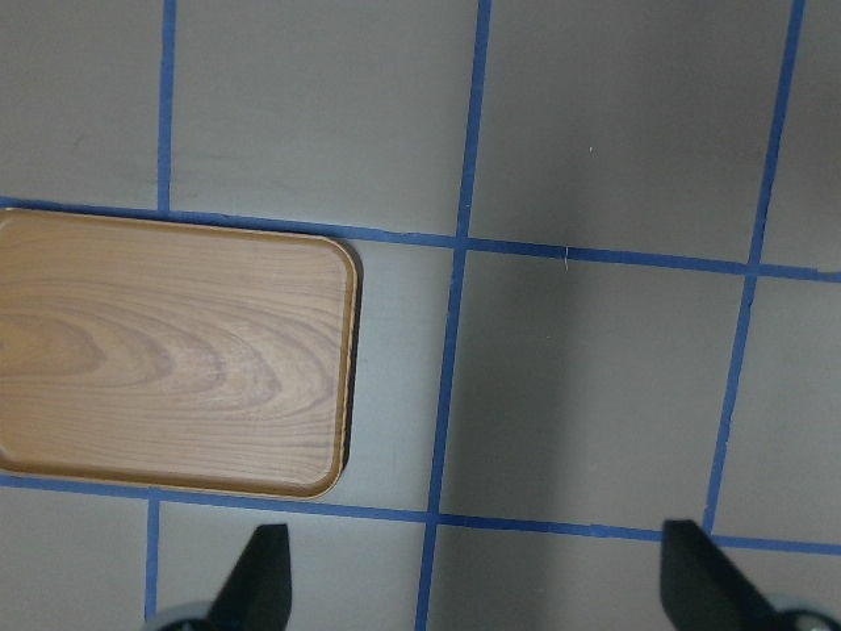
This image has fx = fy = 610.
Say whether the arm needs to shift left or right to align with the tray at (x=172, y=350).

Left

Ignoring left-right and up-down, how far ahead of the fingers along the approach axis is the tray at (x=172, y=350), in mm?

Around 347 millimeters

